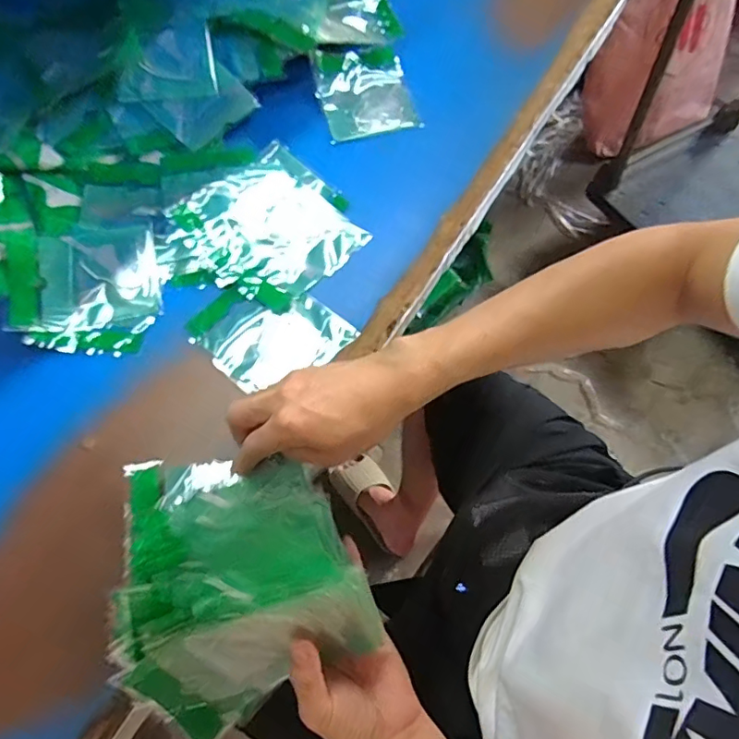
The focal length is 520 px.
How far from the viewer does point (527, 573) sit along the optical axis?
0.474 m

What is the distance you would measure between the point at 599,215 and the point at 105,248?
4.209ft

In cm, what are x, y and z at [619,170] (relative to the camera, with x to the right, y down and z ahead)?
(61.8, -49.2, 129.1)

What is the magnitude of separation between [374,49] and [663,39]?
108.7 centimetres

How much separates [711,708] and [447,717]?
1.032 ft

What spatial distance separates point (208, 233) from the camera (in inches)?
20.77

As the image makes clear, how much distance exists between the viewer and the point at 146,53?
596 mm

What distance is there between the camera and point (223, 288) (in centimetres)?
50.7

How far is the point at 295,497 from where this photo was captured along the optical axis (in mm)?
407

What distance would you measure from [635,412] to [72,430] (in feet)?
3.770

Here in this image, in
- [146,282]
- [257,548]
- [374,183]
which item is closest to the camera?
[257,548]

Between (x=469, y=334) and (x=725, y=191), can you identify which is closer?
(x=469, y=334)

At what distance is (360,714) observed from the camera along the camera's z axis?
1.230ft

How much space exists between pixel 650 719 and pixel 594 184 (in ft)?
4.185

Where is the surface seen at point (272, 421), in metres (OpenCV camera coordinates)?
(-0.069, 0.038, 0.376)

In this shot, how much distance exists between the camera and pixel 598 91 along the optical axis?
1399 millimetres

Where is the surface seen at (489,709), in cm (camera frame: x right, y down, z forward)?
(10.4, 29.7, 45.5)

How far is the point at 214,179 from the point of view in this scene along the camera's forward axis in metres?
0.564

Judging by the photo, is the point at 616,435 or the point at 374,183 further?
the point at 616,435

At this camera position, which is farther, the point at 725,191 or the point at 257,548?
the point at 725,191

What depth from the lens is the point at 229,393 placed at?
1.511 ft

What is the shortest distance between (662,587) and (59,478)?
0.457 meters

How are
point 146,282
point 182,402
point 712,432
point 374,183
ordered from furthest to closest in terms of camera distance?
point 712,432
point 374,183
point 146,282
point 182,402
